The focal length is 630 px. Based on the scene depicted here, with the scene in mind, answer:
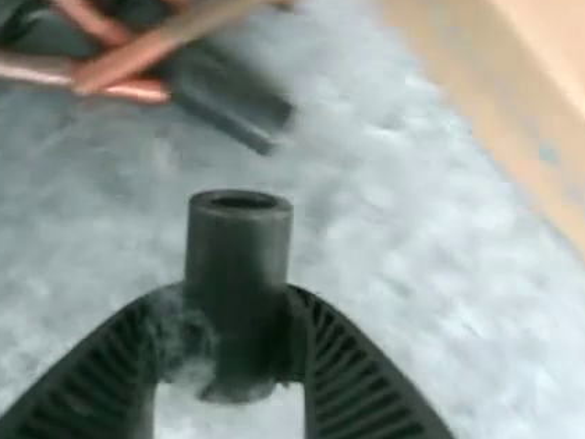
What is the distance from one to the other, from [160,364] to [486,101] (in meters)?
0.130

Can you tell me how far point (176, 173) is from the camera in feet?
0.618

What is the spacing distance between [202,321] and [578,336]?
0.156m

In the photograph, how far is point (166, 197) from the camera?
188mm

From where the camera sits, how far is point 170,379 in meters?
0.111

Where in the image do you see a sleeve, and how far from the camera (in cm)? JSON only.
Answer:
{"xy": [237, 247], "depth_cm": 11.0}

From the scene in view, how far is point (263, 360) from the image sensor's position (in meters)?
0.115

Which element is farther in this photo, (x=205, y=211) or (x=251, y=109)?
(x=251, y=109)

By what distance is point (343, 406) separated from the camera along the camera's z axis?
0.317 feet

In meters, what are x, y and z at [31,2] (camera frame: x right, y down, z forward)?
(-0.072, -0.060, 0.169)

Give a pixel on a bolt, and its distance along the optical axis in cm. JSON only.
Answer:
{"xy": [202, 16], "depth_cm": 17.7}

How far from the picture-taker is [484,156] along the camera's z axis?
0.212m

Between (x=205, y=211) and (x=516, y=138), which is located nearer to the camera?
(x=205, y=211)

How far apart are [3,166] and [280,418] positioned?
0.110m

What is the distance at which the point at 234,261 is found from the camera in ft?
0.363

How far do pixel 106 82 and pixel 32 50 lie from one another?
26mm

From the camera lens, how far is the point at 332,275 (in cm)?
19.9

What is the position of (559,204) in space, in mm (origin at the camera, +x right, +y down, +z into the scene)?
(83, -5, 201)

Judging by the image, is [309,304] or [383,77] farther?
[383,77]
